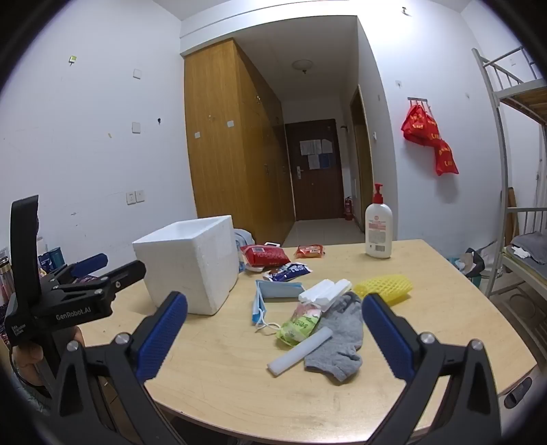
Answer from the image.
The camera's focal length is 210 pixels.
**Find the distance between the blue masks at (280,290) and the white foam stick at (300,352). Use inches.**
6.3 inches

**From the camera, how far is the pump bottle at (378,228)? Use inches.**
19.6 inches

**Taking 50 inches as the threshold, is pixel (381,143) beyond it from the camera? Yes or no?**
yes

**What's the camera depth reading for pixel (327,124)? Use inches.**
145.5 inches

**Looking at this photo, what's the depth of the grey sock at (342,339)? Use inches.**
10.7 inches

**The white foam stick at (300,352) is how far from the camera? Use inches.**
9.9 inches

**Depth to the white foam box at (190,264), please. Use inches.**
13.8 inches

